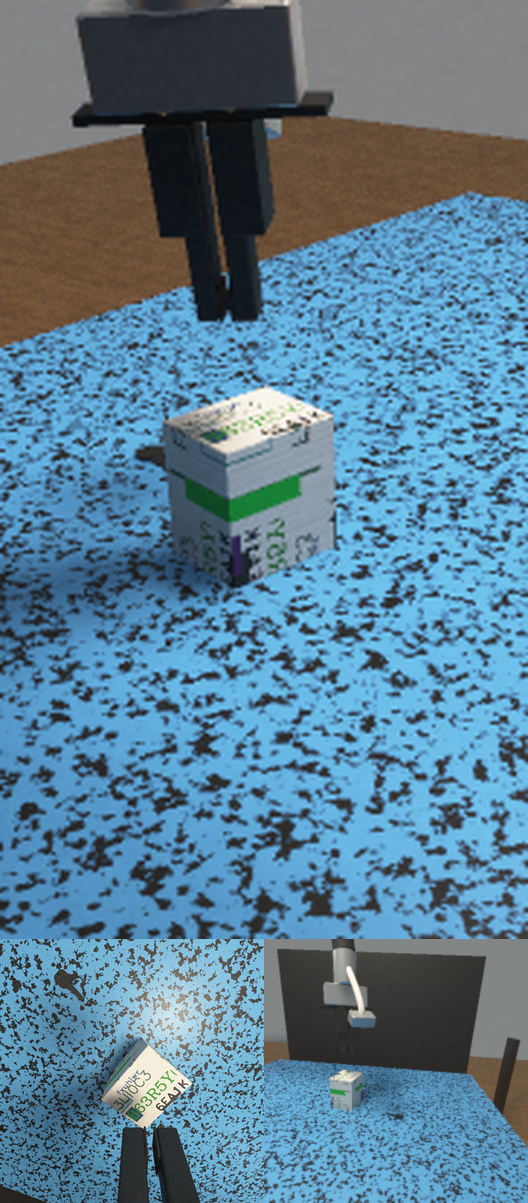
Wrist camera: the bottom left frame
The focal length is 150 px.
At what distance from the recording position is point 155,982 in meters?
0.200

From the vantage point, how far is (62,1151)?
284 mm

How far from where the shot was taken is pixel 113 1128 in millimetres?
271

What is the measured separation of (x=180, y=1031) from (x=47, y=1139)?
0.298 m

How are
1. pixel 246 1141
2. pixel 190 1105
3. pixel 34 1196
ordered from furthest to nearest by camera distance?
pixel 34 1196 > pixel 246 1141 > pixel 190 1105

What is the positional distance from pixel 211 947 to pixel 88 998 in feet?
0.558

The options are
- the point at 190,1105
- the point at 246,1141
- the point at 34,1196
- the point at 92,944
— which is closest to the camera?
the point at 92,944

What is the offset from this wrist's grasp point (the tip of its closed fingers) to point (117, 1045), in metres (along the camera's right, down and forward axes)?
(-0.033, -0.081, 0.127)

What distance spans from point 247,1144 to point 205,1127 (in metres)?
0.098

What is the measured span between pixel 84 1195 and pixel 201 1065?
362 mm

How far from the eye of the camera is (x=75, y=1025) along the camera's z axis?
0.704ft

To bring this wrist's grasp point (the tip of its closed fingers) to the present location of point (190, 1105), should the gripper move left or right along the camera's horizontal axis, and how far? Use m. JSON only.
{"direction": "right", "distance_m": 0.091}

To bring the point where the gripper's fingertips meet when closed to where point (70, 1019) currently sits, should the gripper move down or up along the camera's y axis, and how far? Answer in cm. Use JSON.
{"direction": "up", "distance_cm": 11.6}

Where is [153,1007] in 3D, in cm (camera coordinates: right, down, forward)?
(2.9, -8.8, 20.9)

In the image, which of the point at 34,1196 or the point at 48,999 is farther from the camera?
the point at 34,1196

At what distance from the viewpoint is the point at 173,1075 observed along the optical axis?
0.495ft

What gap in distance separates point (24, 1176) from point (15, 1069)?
23.0 cm

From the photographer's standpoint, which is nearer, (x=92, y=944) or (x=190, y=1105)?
(x=92, y=944)

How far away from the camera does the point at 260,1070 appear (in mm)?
242

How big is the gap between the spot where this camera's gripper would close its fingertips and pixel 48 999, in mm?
216

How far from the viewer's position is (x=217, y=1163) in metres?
0.303

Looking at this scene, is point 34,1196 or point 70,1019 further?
point 34,1196

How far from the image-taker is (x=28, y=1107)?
10.00 inches

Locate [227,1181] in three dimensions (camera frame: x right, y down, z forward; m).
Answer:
(0.205, 0.236, 0.319)

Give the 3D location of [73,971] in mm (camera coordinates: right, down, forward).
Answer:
(-76, -129, 194)

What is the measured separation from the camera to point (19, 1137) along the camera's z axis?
10.73 inches

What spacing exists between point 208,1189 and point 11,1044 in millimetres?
469
